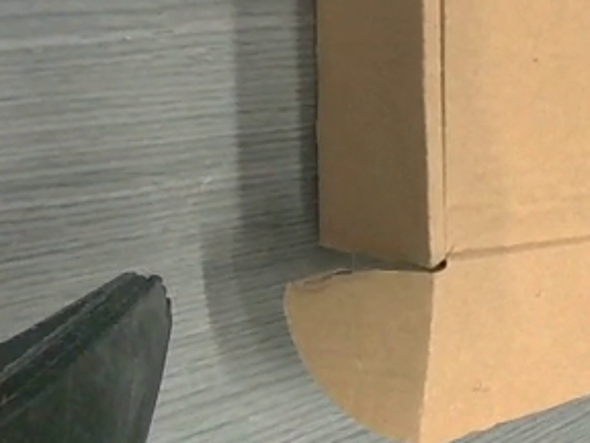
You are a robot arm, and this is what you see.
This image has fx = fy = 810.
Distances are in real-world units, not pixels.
[INFO] straight-line distance the spot at (x=564, y=144) to the spot at (x=242, y=46): 9.2 centimetres
[INFO] est. distance the spot at (x=480, y=415) to the spot at (x=64, y=380): 13.6 centimetres
[INFO] line length the spot at (x=494, y=267) to the spot at (x=68, y=109): 11.2 centimetres
